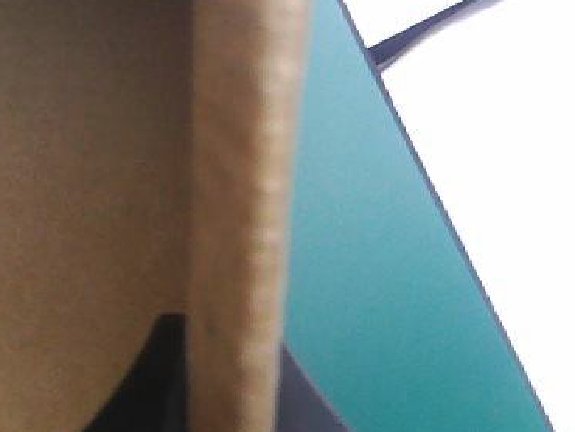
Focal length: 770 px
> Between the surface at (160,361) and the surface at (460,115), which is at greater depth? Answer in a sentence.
The surface at (460,115) is the farther one.
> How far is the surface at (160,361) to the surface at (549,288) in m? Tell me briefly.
~0.230 meters
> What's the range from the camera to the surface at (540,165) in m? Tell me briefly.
Somewhere near 0.294 meters.
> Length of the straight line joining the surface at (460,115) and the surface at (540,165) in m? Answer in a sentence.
My estimate is 0.037 meters.
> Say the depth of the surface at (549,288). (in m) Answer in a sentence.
That's 0.301 meters.
